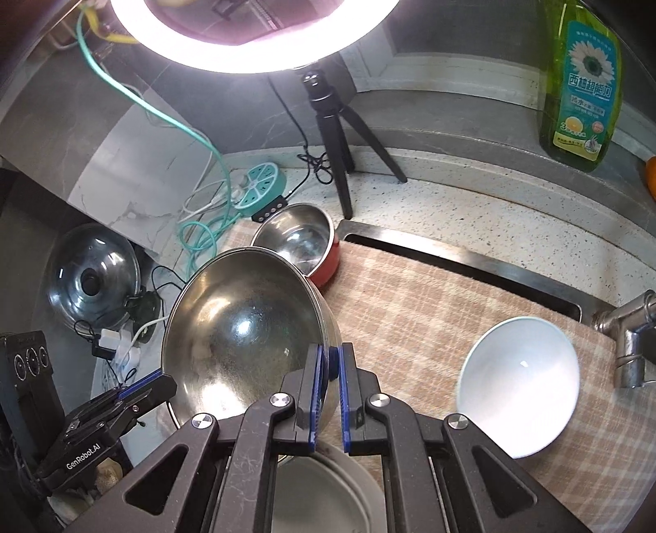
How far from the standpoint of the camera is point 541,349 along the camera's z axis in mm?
146

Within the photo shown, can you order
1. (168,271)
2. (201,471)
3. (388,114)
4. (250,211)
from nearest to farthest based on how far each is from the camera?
(201,471), (388,114), (250,211), (168,271)

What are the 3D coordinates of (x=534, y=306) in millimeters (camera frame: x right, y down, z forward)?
(208, 22, 194)

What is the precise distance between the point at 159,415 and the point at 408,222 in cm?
53.9

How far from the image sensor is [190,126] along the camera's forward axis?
44.3 centimetres

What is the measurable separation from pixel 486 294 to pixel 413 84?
0.331 m

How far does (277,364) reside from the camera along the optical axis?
164mm

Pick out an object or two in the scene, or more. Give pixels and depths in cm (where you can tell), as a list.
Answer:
- white bowl (520,376): 16.0 cm
- pot lid (92,275)
- tap (627,340)
- pale plate (320,492)

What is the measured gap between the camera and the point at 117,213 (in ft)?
1.241

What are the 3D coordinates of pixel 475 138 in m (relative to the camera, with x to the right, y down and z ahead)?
(0.176, -0.176, 0.230)

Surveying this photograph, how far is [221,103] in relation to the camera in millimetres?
348

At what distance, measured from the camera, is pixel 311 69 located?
17.8 cm

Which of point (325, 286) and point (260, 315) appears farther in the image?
point (325, 286)

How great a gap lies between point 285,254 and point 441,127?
26.6 cm

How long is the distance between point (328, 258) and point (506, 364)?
197mm

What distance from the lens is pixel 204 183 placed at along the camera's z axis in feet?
1.752

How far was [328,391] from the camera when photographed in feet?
0.382

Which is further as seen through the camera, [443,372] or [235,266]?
[443,372]
